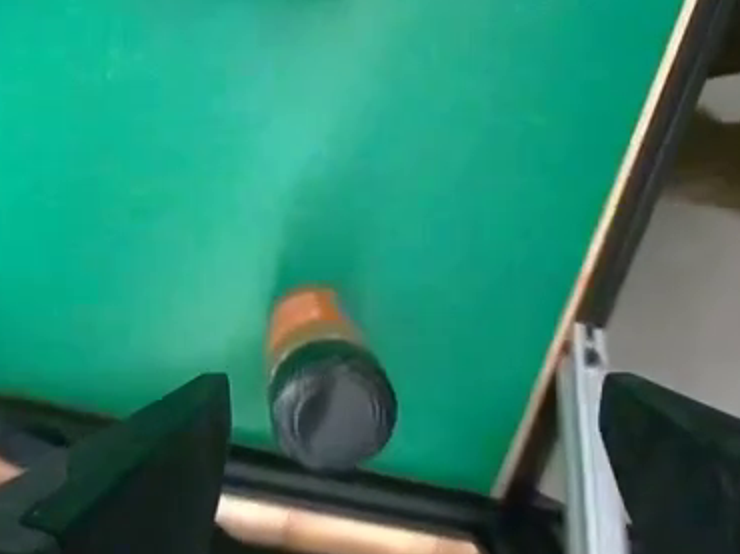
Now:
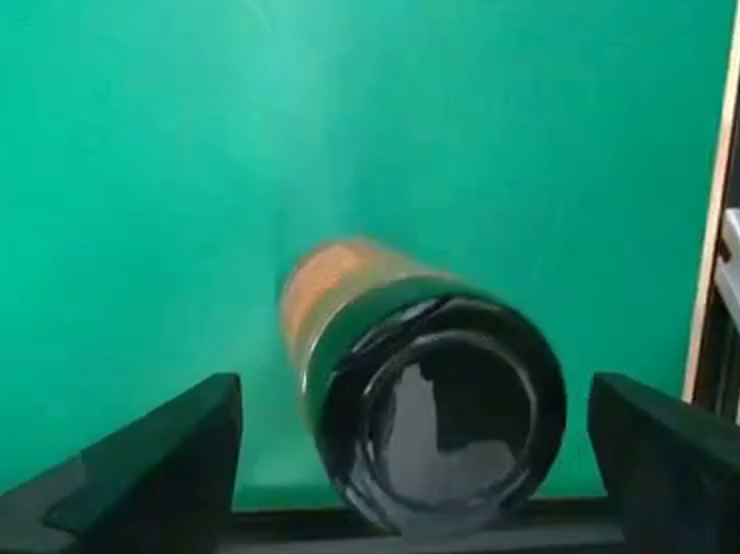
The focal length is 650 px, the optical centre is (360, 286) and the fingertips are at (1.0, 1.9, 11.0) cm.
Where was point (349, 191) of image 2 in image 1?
[331, 255]
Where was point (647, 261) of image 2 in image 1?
[515, 344]
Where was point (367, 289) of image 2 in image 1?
[314, 339]
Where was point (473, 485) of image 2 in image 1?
[339, 449]
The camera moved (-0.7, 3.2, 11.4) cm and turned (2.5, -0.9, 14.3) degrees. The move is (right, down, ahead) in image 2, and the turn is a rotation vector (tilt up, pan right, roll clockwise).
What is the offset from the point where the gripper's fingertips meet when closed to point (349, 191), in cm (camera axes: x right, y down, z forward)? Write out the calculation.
Match in image 1: (331, 255)
Lens distortion: small
With the camera's turn undone = (331, 255) rotated by (-2.5, 0.9, -14.3) degrees = (338, 290)
Disparity in y = 290 - 191 = 99 px
Pixels from centre = 290 - 286 = 4 px
Depth = (focal length * move down - pixels from centre * move ahead) / disparity = (650 * 3.2 - 4 * 11.4) / 99 = (2080 - 45.6) / 99 = 2034.4 / 99 = 20.5 cm
Right of the camera = (x - centre x) * depth / focal length = (349 - 360) * 20.5 / 650 = -0.3 cm
Down from the camera = (y - centre y) * depth / focal length = (191 - 286) * 20.5 / 650 = -3.0 cm
Offset = (right, down, depth) - fingertips = (-0.3, -3.0, 20.5) - (1.0, 1.9, 11.0) = (-1.3, -4.9, 9.5) cm
If I closed now, would that point be between the fingertips? no
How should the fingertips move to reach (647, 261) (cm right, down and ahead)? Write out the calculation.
Match in image 1: (515, 344)
Lens distortion: small
With the camera's turn undone = (515, 344) rotated by (-2.5, 0.9, -14.3) degrees = (539, 331)
Disparity in x = 539 - 647 = -108 px
Pixels from centre = 539 - 360 = 179 px
Depth = (focal length * move right - pixels from centre * move ahead) / disparity = (650 * (-0.7) - 179 * 11.4) / (-108) = (-455 - 2040.6) / (-108) = -2495.6 / (-108) = 23.1 cm
Right of the camera = (x - centre x) * depth / focal length = (647 - 360) * 23.1 / 650 = 10.2 cm
Down from the camera = (y - centre y) * depth / focal length = (261 - 286) * 23.1 / 650 = -0.9 cm
Offset = (right, down, depth) - fingertips = (10.2, -0.9, 23.1) - (1.0, 1.9, 11.0) = (9.2, -2.8, 12.1) cm
If I closed now, would that point be between the fingertips? no
